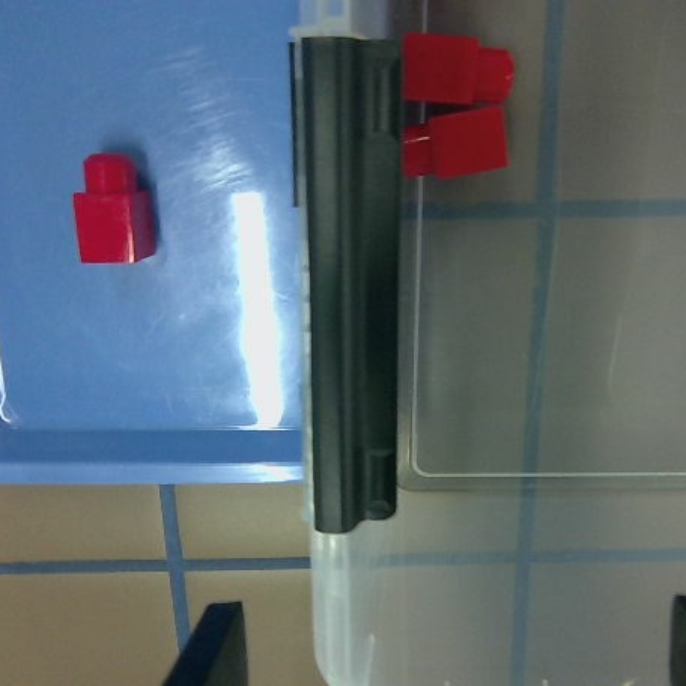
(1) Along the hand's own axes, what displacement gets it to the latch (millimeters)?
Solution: 30 millimeters left, 74 millimeters up and 94 millimeters forward to reach the latch.
